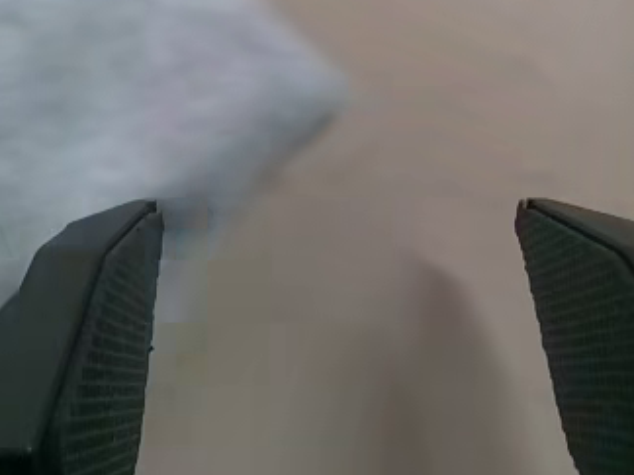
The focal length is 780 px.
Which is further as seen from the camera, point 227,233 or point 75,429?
point 227,233

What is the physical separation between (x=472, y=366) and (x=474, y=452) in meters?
0.01

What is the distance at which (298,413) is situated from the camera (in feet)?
0.35

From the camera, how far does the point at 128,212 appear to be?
99 millimetres

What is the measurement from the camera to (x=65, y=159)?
11.2 cm

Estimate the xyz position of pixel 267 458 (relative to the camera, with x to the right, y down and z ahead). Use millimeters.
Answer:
(-7, 28, 102)

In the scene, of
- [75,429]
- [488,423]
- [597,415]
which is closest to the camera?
[75,429]

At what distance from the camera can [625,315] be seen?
0.08 meters

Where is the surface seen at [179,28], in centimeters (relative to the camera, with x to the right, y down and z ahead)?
(-2.3, -3.4, 12.3)

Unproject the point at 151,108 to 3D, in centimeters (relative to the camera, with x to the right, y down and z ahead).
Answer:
(-2.6, -2.0, 11.9)

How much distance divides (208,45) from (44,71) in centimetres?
2.7

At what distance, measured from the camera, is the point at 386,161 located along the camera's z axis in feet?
0.41

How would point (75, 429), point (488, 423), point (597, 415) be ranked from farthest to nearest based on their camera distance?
point (488, 423) → point (597, 415) → point (75, 429)

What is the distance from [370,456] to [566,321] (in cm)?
3.1

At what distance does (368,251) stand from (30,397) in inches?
2.63

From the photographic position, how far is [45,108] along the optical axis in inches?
4.47

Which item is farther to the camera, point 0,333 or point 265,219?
point 265,219

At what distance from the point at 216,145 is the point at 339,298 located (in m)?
0.03

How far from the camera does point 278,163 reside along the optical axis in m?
0.12

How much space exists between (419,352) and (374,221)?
0.02 meters

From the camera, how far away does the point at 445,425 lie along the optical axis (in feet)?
0.35

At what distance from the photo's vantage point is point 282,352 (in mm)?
110
